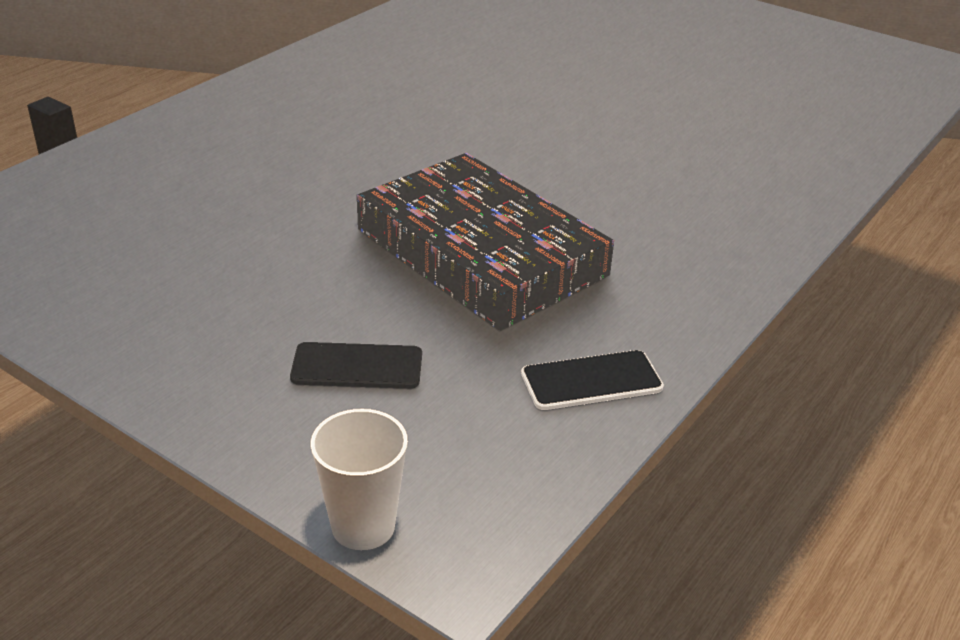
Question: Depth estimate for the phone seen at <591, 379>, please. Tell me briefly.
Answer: About 1.24 metres from the camera.

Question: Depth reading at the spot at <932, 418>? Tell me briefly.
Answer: Maybe 2.48 metres.

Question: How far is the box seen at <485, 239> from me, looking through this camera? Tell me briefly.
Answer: That's 1.38 metres.

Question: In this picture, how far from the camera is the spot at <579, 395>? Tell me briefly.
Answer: 1.22 metres, roughly.

